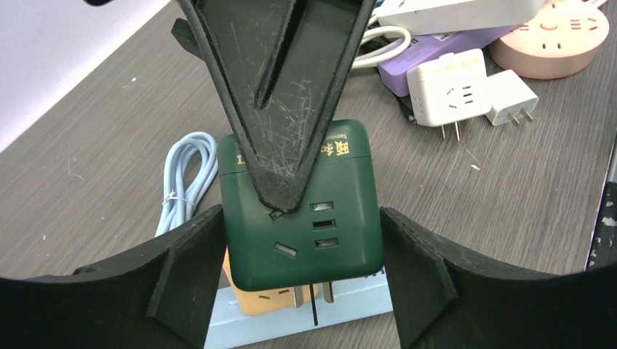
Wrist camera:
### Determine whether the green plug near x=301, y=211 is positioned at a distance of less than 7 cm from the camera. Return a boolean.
false

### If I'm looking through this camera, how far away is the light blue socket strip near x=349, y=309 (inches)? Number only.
9.0

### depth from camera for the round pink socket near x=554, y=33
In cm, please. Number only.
32.1

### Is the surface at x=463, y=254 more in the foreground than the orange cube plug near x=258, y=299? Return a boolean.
true

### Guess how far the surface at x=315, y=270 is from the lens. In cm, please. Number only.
10.7

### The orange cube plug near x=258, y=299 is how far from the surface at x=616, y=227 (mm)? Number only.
281

